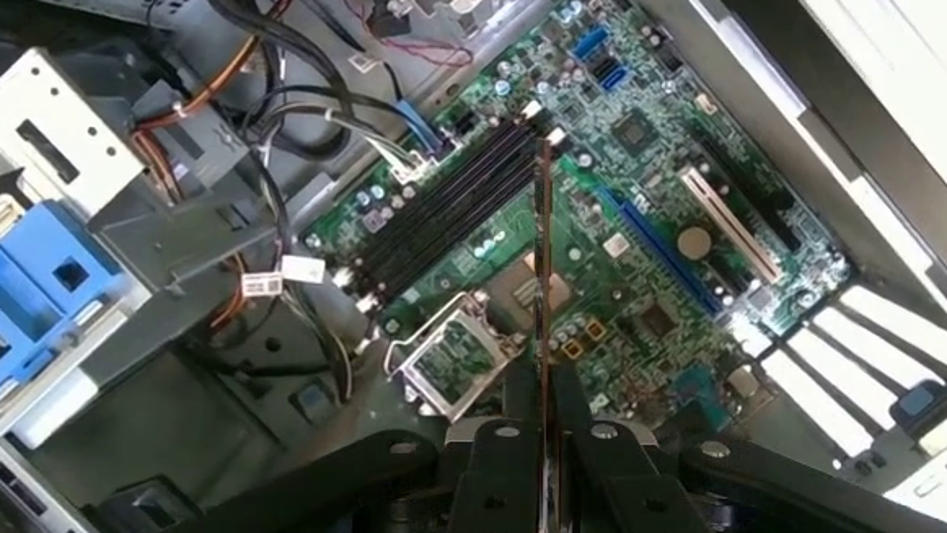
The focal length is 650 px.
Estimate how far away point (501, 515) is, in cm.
8.7
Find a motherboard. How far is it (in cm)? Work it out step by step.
Pixel: (683, 243)
Edges: (444, 110), (725, 421)
Size in pixels = √((725 − 444)² + (421 − 110)²) = 419 px
True size ≈ 24.6 cm
Distance = focal length × true size ÷ size in pixels = 650 × 24.6 ÷ 419 = 38.2 cm
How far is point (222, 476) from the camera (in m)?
0.353
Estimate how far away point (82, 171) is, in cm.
24.5
